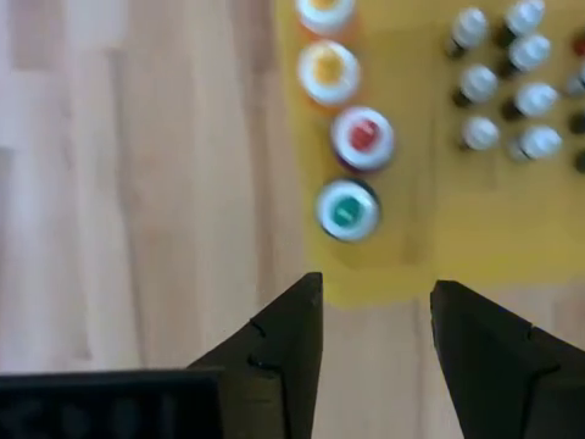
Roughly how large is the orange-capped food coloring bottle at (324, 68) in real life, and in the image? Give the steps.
Real span ~ 3.1 cm
Edges: (305, 49), (352, 96)
Apparent span = sqrt((352 - 305)**2 + (96 - 49)**2) = 66 px
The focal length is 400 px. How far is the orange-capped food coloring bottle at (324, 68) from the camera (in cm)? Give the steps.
Depth = focal length * real span / apparent span = 400 * 3.1 / 66 = 18.8 cm
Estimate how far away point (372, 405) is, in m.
0.300
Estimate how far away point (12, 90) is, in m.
0.286
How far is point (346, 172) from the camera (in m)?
0.285
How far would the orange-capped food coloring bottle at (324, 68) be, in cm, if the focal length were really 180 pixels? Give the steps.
Depth = focal length * real span / apparent span = 180 * 3.1 / 66 = 8.5 cm
